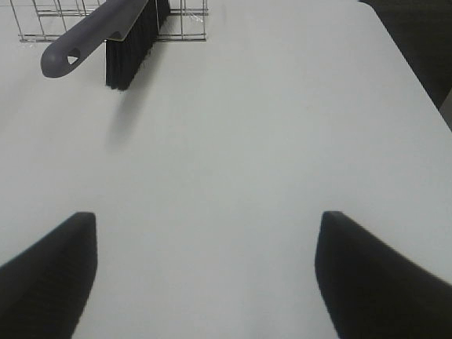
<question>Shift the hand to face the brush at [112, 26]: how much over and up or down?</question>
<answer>Adjust 103 millimeters left and 29 millimeters up.</answer>
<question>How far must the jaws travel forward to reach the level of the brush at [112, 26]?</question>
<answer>Approx. 381 millimeters.</answer>
